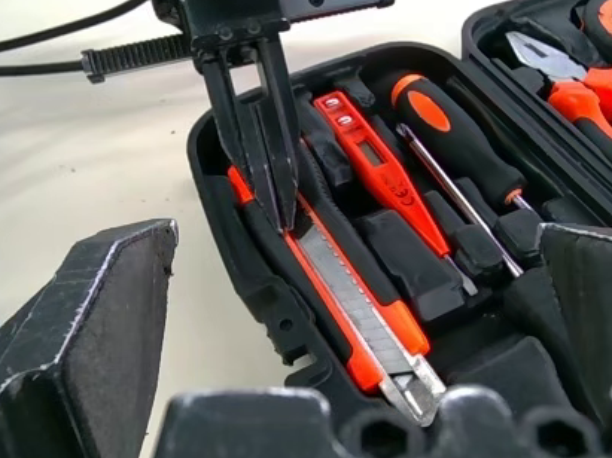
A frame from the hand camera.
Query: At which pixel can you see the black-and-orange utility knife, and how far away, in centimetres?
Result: (347, 301), 21.7 centimetres
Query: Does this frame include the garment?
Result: nope
